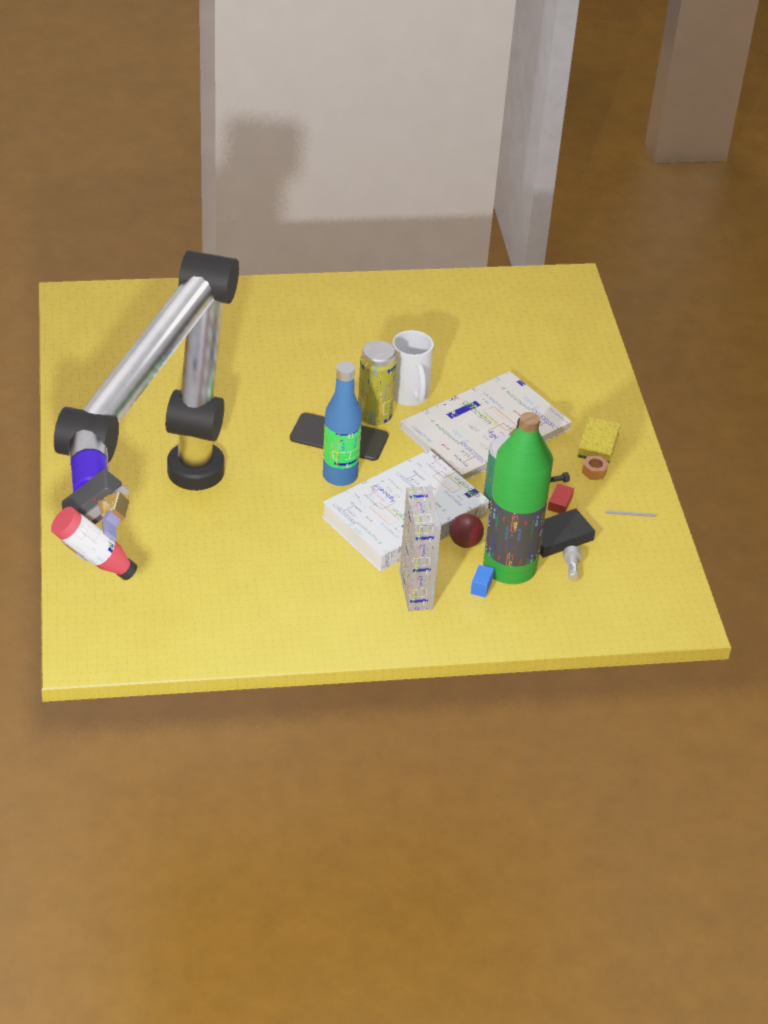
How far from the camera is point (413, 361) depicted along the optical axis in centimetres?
339.3

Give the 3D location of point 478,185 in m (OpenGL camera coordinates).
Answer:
(0.214, 0.739, -4.455)

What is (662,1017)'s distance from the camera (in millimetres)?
3564

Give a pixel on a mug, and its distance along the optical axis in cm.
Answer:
(412, 367), 340.2 cm

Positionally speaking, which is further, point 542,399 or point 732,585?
point 732,585

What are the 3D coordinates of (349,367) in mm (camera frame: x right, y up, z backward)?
(-55, 232, -3161)

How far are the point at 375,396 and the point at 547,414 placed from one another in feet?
1.015

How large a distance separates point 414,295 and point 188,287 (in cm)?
71.6

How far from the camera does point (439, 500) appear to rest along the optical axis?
3231 millimetres

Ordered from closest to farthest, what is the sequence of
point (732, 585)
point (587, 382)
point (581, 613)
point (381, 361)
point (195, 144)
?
point (581, 613) → point (381, 361) → point (587, 382) → point (732, 585) → point (195, 144)

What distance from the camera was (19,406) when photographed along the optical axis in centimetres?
471.2

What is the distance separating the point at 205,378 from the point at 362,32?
129.0 cm

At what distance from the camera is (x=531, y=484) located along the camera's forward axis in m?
3.002

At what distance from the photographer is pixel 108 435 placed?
2952 millimetres

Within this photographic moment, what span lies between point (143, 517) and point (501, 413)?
2.167 ft

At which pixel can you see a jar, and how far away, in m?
(377,382), 3.343 m

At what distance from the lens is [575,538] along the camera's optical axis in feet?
10.509

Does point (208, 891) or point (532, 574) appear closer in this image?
point (532, 574)

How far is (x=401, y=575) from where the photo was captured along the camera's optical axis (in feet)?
10.282
